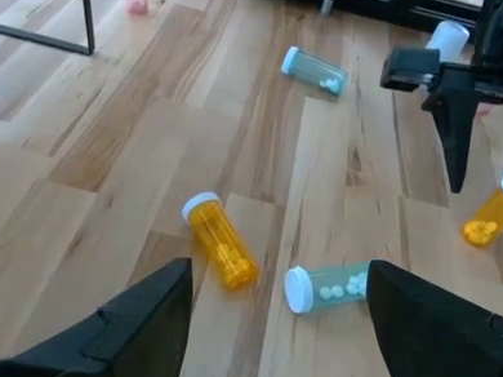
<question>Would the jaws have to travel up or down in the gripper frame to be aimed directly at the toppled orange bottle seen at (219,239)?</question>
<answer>To aim directly at the toppled orange bottle seen at (219,239), the end effector must shift, in its own frame, down.</answer>
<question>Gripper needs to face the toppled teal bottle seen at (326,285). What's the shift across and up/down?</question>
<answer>Slide 0.036 meters right and 0.078 meters down.</answer>
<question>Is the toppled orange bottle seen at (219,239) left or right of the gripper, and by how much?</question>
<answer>Estimate: 0.030 meters left.</answer>
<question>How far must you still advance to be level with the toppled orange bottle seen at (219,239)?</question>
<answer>0.150 meters forward.</answer>
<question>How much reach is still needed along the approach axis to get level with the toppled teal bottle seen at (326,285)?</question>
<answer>The toppled teal bottle seen at (326,285) is 0.129 meters ahead.</answer>
